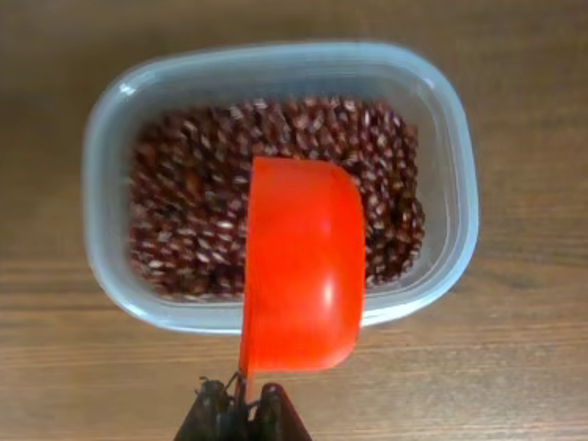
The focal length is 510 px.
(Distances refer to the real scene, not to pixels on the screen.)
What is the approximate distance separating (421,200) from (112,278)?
0.143 metres

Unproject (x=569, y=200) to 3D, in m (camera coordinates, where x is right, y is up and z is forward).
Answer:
(0.149, 0.011, 0.288)

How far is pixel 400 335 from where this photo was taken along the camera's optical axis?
0.275m

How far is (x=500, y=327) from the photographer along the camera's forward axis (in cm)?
27.7

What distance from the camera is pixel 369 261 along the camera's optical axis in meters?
0.237

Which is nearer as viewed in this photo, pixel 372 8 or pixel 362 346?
pixel 362 346

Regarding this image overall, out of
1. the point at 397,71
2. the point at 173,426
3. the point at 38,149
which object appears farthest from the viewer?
the point at 38,149

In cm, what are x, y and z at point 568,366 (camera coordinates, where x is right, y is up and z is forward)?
(14.1, -7.6, 27.4)

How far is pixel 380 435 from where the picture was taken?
26.7 centimetres

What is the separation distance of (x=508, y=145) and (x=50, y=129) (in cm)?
26.2

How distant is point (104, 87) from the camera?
294 mm

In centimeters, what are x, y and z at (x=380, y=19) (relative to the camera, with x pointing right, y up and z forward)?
(5.0, 11.7, 30.3)

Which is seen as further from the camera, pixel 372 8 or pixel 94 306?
pixel 372 8

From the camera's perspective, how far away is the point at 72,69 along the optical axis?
0.295 metres

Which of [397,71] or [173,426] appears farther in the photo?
[173,426]

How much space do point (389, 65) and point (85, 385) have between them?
223 millimetres

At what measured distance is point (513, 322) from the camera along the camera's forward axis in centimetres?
27.7

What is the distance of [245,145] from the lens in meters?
0.237

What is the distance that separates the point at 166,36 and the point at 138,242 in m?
0.142

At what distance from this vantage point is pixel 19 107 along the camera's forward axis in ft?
0.954

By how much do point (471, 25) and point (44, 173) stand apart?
262 millimetres

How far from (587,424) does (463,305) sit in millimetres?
84

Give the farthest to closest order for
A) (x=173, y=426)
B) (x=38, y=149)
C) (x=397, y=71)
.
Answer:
(x=38, y=149), (x=173, y=426), (x=397, y=71)
